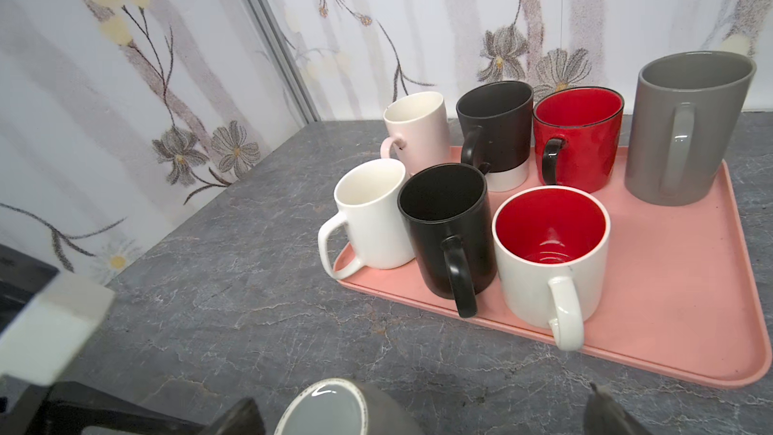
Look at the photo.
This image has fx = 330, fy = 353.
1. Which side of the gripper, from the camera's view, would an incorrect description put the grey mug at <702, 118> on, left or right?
Left
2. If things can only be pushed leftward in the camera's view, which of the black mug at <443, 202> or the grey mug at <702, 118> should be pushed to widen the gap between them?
The black mug
